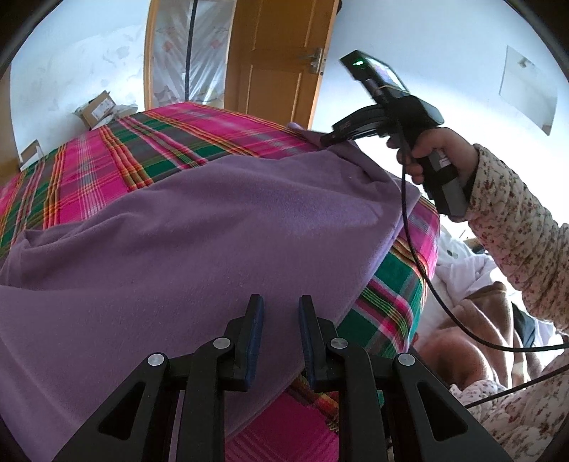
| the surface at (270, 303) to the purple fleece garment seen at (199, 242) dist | 70 mm |
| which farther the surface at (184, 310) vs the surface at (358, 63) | The surface at (358, 63) |
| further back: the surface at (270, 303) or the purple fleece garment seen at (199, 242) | The purple fleece garment seen at (199, 242) |
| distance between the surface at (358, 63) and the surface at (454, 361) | 539 mm |
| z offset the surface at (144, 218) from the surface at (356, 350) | 87 mm |
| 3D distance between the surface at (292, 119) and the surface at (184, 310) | 1491 mm |
